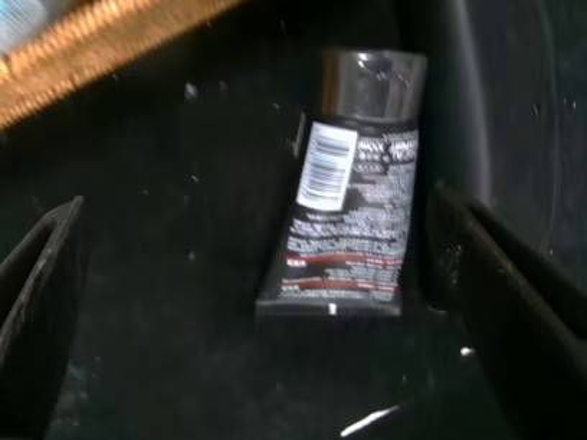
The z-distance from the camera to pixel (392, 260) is 23.0 centimetres.
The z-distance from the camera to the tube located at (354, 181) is 20.2 centimetres.
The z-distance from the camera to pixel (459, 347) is 26.6 centimetres.
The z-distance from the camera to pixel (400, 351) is 25.9 centimetres.
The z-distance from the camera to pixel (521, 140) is 25.1 centimetres.
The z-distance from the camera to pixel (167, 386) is 23.3 centimetres.
